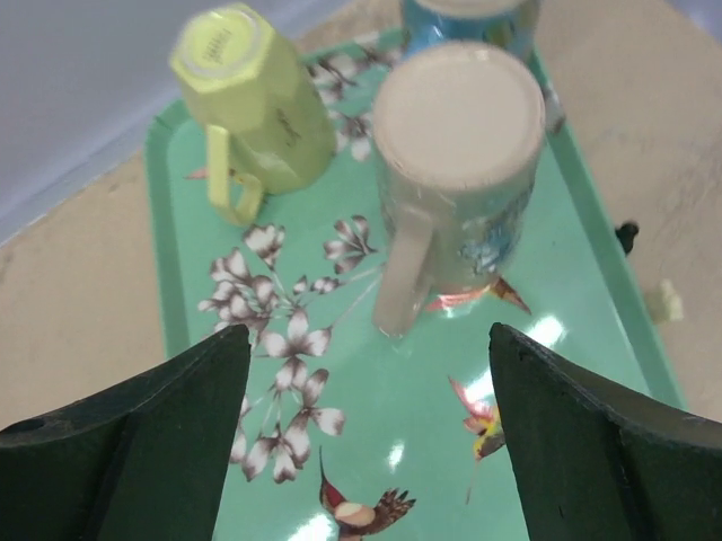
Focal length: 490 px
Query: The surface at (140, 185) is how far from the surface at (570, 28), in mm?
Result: 362 millimeters
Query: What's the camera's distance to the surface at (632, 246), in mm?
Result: 315 millimeters
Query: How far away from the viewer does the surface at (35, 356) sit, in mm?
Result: 371 millimeters
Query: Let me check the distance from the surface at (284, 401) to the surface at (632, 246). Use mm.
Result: 250 millimeters
